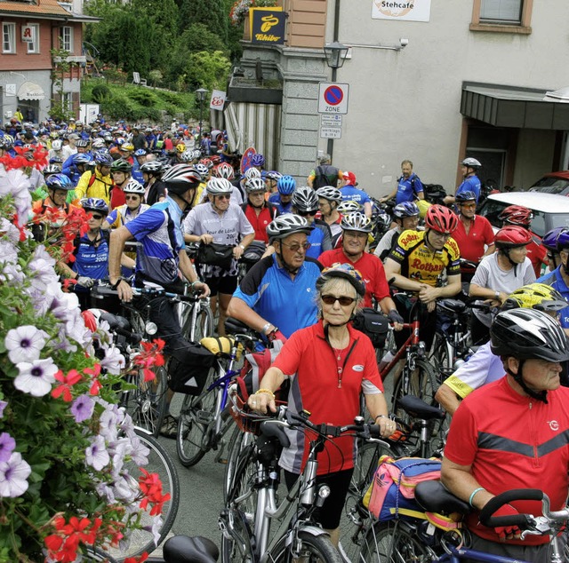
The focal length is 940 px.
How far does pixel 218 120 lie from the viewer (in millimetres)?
34656

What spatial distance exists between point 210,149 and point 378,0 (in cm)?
1009

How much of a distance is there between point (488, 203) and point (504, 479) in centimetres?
978

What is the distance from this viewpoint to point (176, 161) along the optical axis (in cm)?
2441

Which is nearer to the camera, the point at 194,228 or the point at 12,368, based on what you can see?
the point at 12,368

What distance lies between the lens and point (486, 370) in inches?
196

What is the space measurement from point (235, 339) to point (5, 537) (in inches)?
176

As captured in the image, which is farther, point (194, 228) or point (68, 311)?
point (194, 228)

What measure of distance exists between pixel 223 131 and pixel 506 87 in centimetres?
1165

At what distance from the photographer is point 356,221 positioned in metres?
7.82

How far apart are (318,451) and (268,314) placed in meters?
2.03

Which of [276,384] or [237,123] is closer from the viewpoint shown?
[276,384]

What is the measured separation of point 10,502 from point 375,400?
9.34 feet

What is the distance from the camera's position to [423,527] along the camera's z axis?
4.22m

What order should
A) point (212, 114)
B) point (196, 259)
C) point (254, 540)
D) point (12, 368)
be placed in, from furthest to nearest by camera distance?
point (212, 114) → point (196, 259) → point (254, 540) → point (12, 368)

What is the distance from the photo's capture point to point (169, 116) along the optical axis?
73.2 meters

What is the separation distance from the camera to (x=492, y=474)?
153 inches

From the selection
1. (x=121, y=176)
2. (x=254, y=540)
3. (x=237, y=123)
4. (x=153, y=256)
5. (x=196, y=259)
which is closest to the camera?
(x=254, y=540)

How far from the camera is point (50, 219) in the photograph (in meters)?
3.93

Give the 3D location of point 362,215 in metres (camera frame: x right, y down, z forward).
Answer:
(0.66, -0.56, 7.92)

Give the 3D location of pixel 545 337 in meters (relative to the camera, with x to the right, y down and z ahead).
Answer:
(1.06, 0.23, 3.82)

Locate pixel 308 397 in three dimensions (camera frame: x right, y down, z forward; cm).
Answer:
(13, 63, 506)

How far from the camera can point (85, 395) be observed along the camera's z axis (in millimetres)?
2609
